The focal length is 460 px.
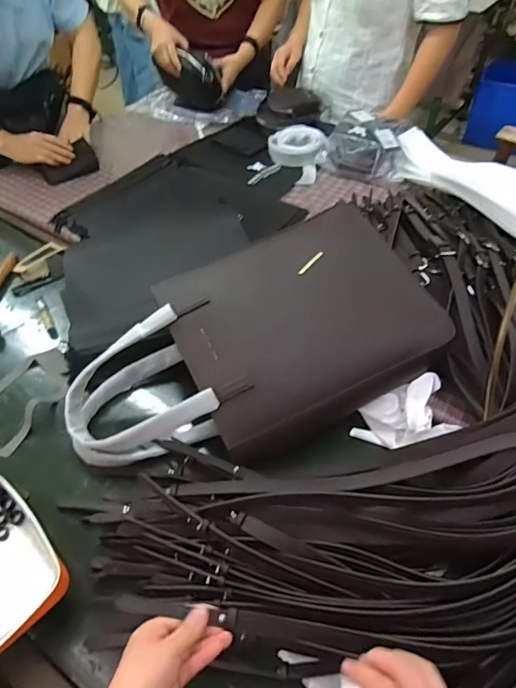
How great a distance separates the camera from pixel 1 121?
3.877ft

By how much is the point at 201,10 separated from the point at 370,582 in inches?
57.20

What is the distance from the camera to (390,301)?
669 millimetres

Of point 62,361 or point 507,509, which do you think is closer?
point 507,509

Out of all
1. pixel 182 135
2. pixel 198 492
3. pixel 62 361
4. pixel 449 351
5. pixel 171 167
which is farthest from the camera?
pixel 182 135

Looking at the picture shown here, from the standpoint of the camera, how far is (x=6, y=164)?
113.8cm

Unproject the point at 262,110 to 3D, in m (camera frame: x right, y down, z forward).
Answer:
(0.013, -0.632, 1.236)

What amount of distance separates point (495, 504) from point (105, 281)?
0.696 metres

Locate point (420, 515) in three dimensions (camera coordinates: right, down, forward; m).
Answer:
(0.199, 0.210, 0.558)

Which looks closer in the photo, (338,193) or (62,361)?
(62,361)

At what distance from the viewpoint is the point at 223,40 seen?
4.404ft

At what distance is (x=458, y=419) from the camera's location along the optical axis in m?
0.680

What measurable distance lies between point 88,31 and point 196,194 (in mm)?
547

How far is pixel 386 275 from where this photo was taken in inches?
27.34

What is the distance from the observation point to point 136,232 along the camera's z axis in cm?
96.7

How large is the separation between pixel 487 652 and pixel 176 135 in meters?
1.292

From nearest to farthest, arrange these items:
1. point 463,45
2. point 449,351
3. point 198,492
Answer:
point 198,492, point 449,351, point 463,45

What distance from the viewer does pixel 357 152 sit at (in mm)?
1069

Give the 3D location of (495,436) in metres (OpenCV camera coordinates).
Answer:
(0.295, 0.114, 0.566)

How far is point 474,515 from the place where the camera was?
1.746 feet

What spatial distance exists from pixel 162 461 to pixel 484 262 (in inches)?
24.71

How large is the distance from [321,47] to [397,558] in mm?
1186

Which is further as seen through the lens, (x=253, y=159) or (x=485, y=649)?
(x=253, y=159)
